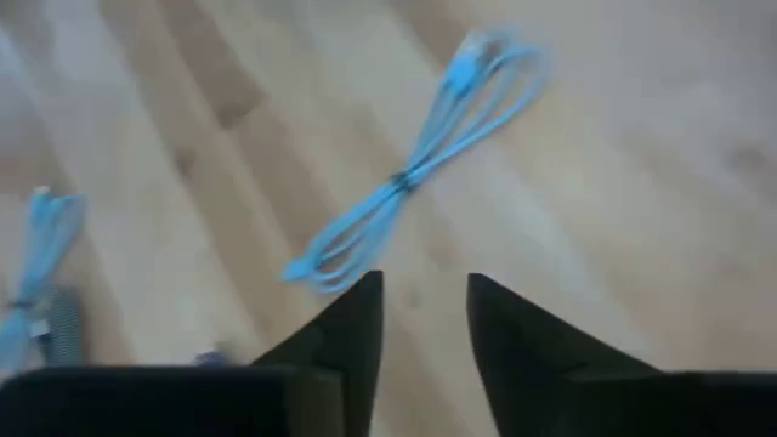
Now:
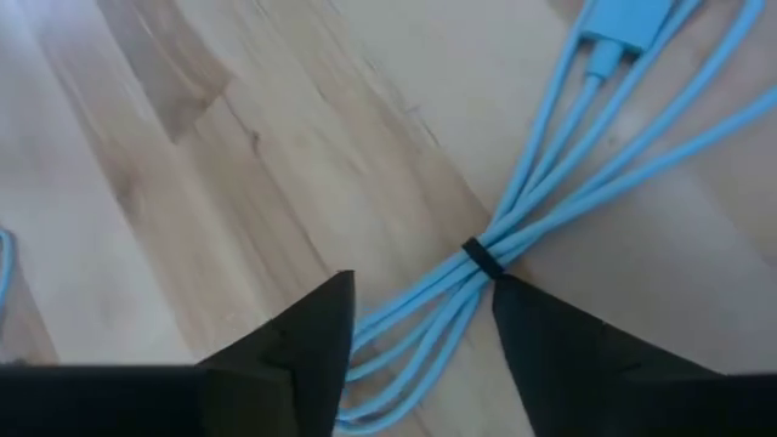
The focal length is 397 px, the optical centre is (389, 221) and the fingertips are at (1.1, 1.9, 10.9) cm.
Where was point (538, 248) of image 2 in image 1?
[433, 174]
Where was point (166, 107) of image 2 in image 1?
[221, 108]
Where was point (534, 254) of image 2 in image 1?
[428, 178]
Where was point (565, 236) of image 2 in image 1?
[442, 167]
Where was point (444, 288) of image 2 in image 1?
[380, 200]
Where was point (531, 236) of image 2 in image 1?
[428, 168]
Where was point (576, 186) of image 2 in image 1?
[446, 144]
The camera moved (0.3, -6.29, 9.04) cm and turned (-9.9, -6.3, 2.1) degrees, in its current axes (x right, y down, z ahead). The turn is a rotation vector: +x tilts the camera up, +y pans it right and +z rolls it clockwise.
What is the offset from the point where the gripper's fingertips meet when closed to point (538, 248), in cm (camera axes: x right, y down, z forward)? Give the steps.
Same point in image 1: (433, 174)
Lens distortion: small
Corrected for the turn = (433, 174) rotated by (9.9, 6.3, -2.1) degrees = (477, 98)
Disparity in y = 98 - 248 = -150 px
Pixels from centre = 98 - 221 = -123 px
Depth = (focal length × move down - pixels from centre × move ahead) / disparity = (397 × (-6.29) - (-123) × 9.04) / (-150) = (-2497.13 - (-1111.92)) / (-150) = -1385.21 / (-150) = 9.2 cm
Right of the camera = (x - centre x) × depth / focal length = (538 - 389) × 9.2 / 397 = 3.5 cm
Down from the camera = (y - centre y) × depth / focal length = (248 - 221) × 9.2 / 397 = 0.6 cm
Offset = (right, down, depth) - fingertips = (3.5, 0.6, 9.2) - (1.1, 1.9, 10.9) = (2.4, -1.3, -1.7) cm
Between the fingers? maybe
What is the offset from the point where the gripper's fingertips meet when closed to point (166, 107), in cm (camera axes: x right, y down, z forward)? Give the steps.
Same point in image 1: (221, 108)
Lens distortion: small
Corrected for the turn = (221, 108) rotated by (9.9, 6.3, -2.1) degrees = (256, 41)
Disparity in x = 256 - 166 = 90 px
Pixels from centre = 256 - 389 = -133 px
Depth = (focal length × move right - pixels from centre × move ahead) / disparity = (397 × 0.3 - (-133) × 9.04) / 90 = (119.1 - (-1202.32)) / 90 = 1321.42 / 90 = 14.7 cm
Right of the camera = (x - centre x) × depth / focal length = (166 - 389) × 14.7 / 397 = -8.3 cm
Down from the camera = (y - centre y) × depth / focal length = (107 - 221) × 14.7 / 397 = -4.2 cm
Offset = (right, down, depth) - fingertips = (-8.3, -4.2, 14.7) - (1.1, 1.9, 10.9) = (-9.4, -6.1, 3.8) cm
Between the fingers? no
